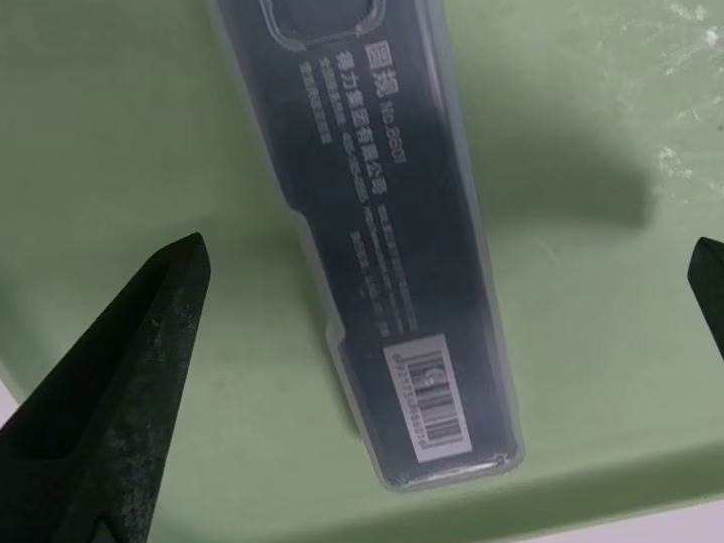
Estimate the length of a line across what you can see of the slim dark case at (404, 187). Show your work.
True size ≈ 3.4 cm
Endpoints: (289, 210), (472, 175)
Size in the image = √((472 - 289)² + (210 - 175)²) = 186 px
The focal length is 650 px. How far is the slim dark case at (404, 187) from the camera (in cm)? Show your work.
Distance = focal length · true size / size in the image = 650 · 3.4 / 186 = 11.9 cm
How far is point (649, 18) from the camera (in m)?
0.12
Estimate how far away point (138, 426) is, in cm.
8.7
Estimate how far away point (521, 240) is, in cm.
13.9
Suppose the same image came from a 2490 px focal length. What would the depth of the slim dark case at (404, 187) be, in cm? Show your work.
Distance = focal length · true size / size in the image = 2490 · 3.4 / 186 = 45.5 cm
